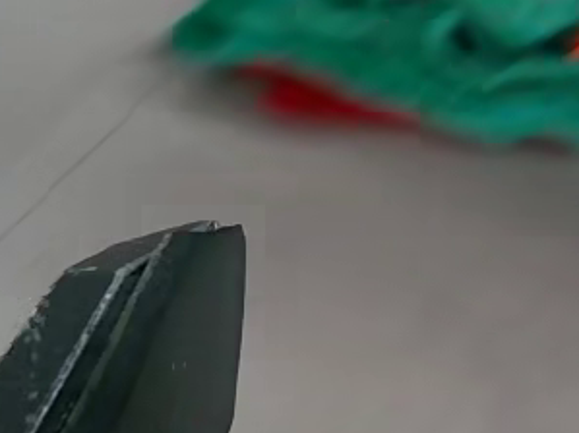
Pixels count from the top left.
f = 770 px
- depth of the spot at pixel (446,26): 34.4 cm
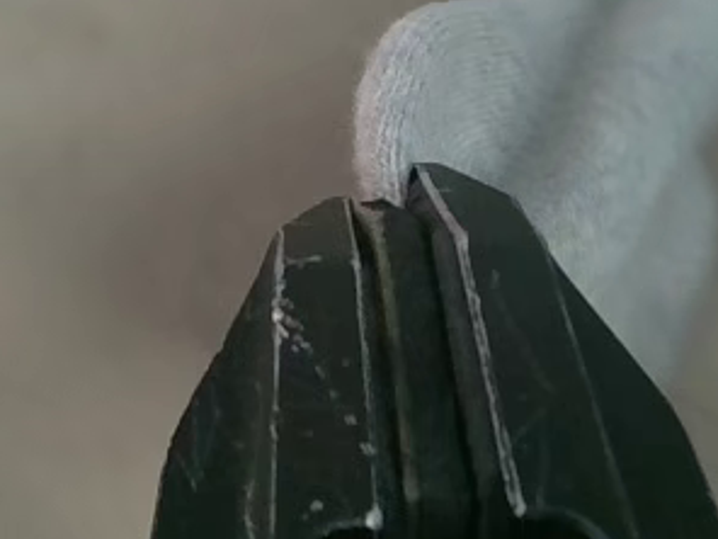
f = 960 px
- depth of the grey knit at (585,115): 12.9 cm
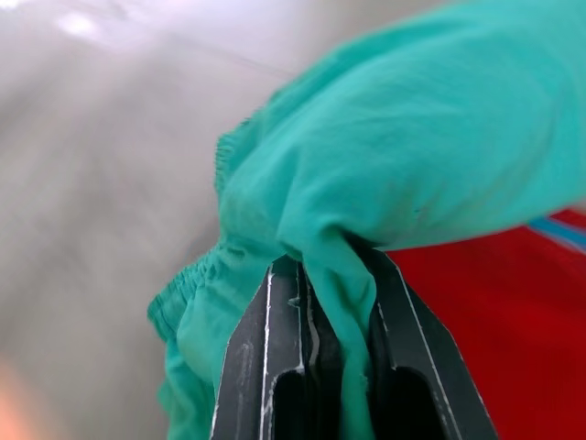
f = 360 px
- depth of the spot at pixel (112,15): 37.5 cm
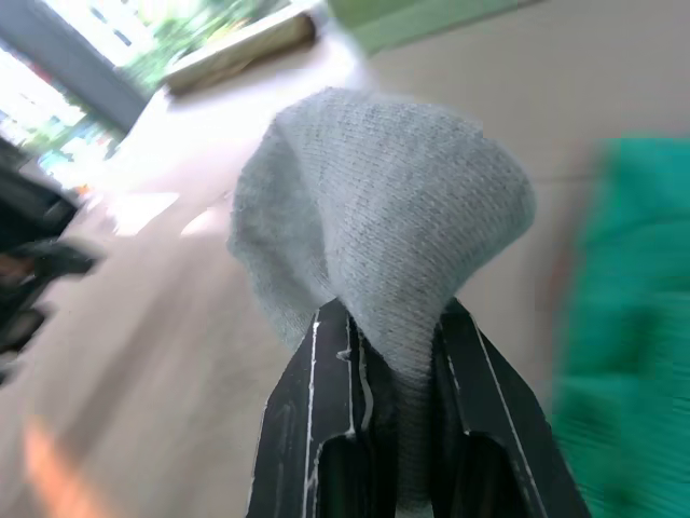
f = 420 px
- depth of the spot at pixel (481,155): 6.6 cm
